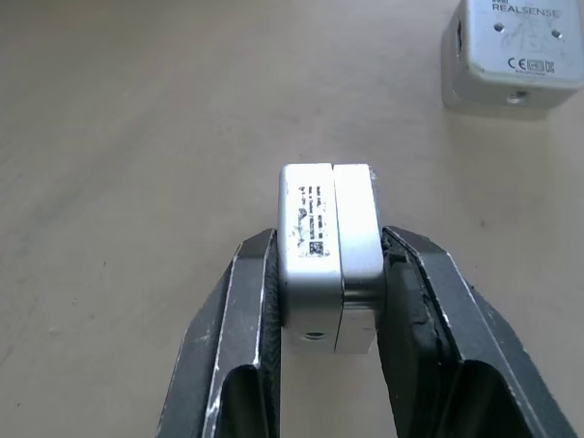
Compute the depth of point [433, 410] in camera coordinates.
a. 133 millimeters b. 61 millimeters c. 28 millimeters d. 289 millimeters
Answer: b
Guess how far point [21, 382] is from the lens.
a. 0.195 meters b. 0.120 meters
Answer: b
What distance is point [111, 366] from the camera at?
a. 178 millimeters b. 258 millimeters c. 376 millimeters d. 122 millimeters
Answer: d
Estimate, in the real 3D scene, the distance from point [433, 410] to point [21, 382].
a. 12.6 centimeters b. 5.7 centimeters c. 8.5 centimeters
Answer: a
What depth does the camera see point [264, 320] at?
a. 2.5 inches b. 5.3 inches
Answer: a
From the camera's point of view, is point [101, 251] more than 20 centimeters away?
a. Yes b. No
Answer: b
